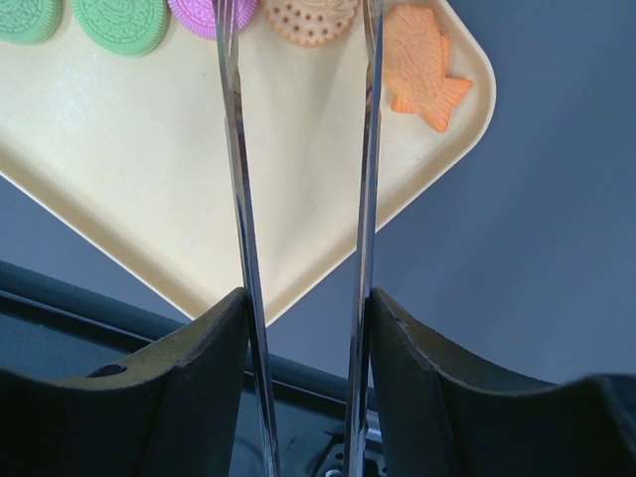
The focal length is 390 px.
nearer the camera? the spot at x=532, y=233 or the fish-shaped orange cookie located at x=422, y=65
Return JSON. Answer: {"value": "fish-shaped orange cookie located at x=422, y=65"}
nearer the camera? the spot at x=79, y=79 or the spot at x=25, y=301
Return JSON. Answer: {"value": "spot at x=79, y=79"}
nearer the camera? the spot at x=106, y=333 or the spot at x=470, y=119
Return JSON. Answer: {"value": "spot at x=470, y=119"}
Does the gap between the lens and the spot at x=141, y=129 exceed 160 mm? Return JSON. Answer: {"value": true}
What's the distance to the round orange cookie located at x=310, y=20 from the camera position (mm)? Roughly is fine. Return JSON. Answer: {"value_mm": 184}
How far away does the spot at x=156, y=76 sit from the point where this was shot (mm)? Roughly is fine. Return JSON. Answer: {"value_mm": 201}
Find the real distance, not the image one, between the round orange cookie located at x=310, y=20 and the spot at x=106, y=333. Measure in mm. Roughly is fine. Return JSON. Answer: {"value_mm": 243}
